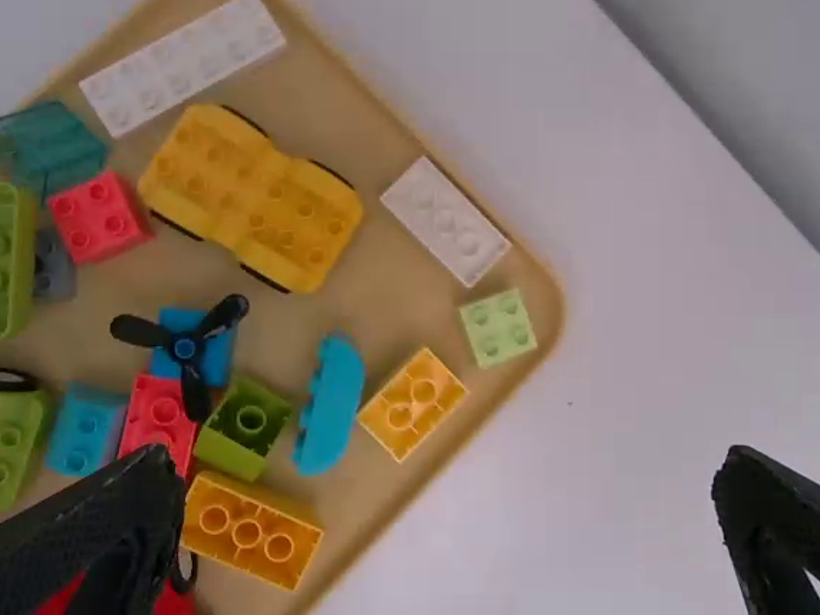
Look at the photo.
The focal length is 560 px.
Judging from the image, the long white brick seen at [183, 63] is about 9.7 cm long.
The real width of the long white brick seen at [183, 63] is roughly 3.2 cm.
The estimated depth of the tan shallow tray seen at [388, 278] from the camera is 29.2 cm.
